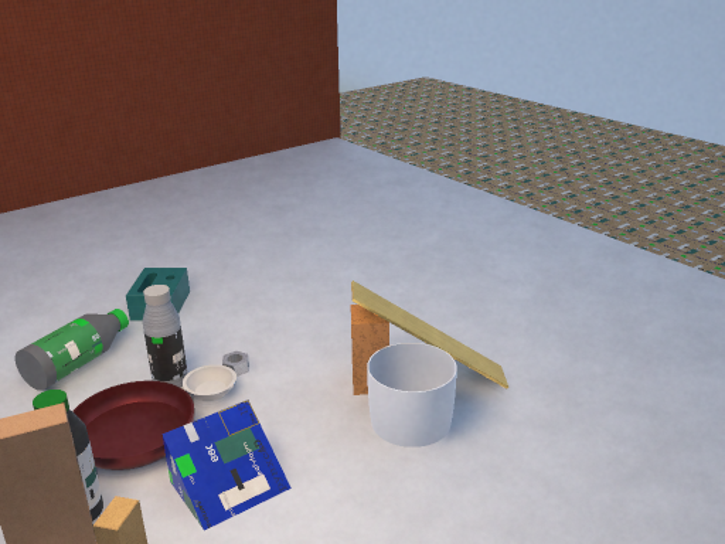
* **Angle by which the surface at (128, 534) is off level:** 90°
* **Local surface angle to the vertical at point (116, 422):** 90°
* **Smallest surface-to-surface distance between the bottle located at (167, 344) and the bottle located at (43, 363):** 0.086 m
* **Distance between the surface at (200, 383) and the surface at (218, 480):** 0.210 m
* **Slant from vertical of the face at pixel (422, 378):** 3°
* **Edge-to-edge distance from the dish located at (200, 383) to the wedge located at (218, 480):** 0.092 m
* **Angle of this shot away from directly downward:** 64°
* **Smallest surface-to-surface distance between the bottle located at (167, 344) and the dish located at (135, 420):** 0.020 m
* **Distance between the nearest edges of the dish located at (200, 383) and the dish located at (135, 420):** 0.011 m
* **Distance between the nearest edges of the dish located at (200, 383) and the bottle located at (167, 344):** 0.006 m
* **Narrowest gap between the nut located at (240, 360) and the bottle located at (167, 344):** 0.044 m
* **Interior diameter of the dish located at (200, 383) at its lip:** 0.057 m
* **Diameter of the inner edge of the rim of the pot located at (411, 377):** 0.097 m
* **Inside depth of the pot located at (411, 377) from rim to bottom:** 0.069 m
